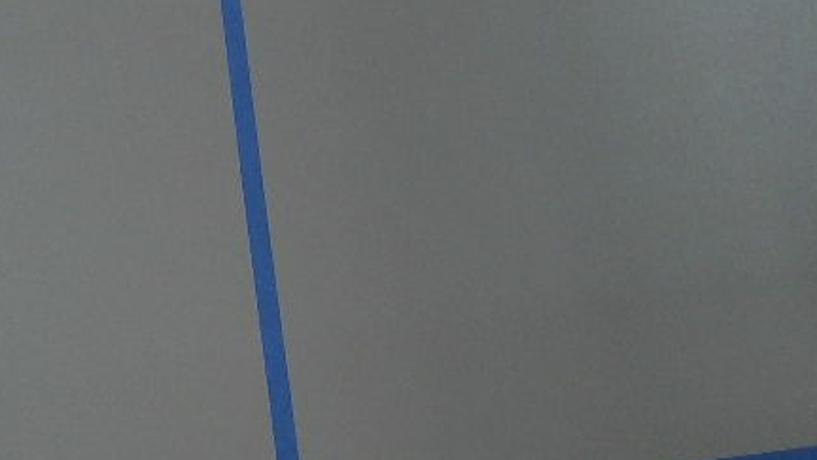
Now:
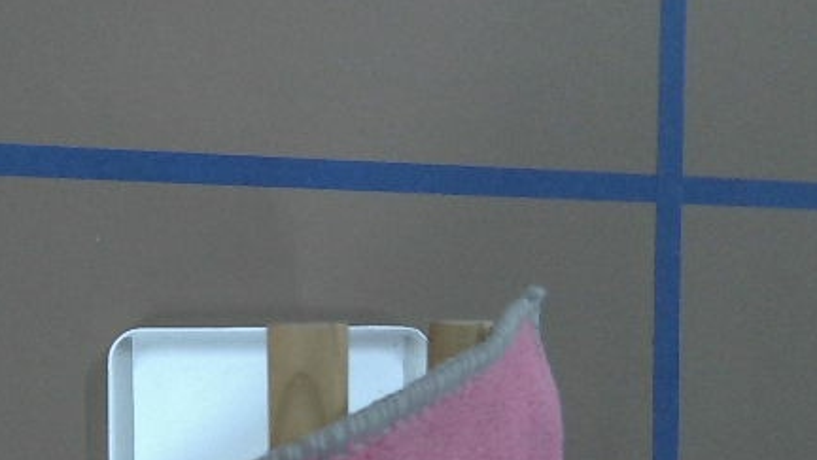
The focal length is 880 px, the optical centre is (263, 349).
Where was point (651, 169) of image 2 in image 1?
out of view
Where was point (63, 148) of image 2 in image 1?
[740, 456]
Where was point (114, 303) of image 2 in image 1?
out of view
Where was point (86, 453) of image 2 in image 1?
out of view
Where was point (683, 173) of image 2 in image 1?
out of view
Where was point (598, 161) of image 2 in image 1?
out of view
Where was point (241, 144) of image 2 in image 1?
out of view
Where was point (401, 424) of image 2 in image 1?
out of view
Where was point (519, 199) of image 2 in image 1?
out of view
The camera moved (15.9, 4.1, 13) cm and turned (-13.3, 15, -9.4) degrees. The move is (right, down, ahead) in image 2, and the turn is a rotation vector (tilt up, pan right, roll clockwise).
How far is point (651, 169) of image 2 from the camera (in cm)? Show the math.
In image 1: out of view, so can't triangulate
Depth by eye ≈ 31.4 cm
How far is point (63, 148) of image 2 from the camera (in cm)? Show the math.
In image 1: (740, 456)
Lens distortion: small
With the camera's turn undone = (740, 456) rotated by (13.3, -15, 9.4) degrees = (466, 301)
Parallax in x = 466 - 63 = 403 px
Pixels from centre = 466 - 263 = 203 px
Depth = (focal length * move right - pixels from centre * move ahead) / parallax = (880 * 15.9 - 203 * 13) / 403 = (13992 - 2639) / 403 = 11353 / 403 = 28.2 cm
